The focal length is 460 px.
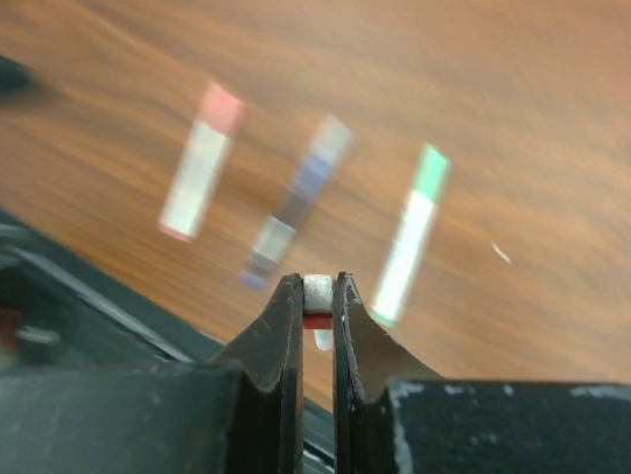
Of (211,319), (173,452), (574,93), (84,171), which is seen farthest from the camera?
(84,171)

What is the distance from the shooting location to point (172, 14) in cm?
34.7

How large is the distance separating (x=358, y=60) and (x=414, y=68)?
38 mm

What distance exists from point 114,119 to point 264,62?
138 millimetres

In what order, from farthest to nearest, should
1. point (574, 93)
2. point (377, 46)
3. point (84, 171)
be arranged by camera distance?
point (84, 171)
point (377, 46)
point (574, 93)

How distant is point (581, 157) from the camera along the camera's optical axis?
0.270 meters

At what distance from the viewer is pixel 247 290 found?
351 mm

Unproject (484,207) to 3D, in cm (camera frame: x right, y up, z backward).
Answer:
(10.8, 1.9, -29.1)

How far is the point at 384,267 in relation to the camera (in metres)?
0.315

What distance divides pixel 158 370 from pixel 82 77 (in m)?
0.415

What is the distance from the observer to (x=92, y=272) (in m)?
0.399

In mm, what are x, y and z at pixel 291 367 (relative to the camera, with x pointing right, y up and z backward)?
(-4, -22, -79)

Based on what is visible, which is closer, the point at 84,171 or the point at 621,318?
the point at 621,318

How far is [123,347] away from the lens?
1.284 feet

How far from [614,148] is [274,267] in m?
0.233

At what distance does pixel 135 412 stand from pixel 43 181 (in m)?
0.441

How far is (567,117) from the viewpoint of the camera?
0.270 meters

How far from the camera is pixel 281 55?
0.323 metres

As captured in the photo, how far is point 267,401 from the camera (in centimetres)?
4.4

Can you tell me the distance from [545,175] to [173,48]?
0.282 metres

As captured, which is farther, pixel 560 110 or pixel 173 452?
pixel 560 110

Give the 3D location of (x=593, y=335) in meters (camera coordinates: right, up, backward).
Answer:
(0.171, -0.061, -0.279)

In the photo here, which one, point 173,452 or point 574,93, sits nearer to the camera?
point 173,452
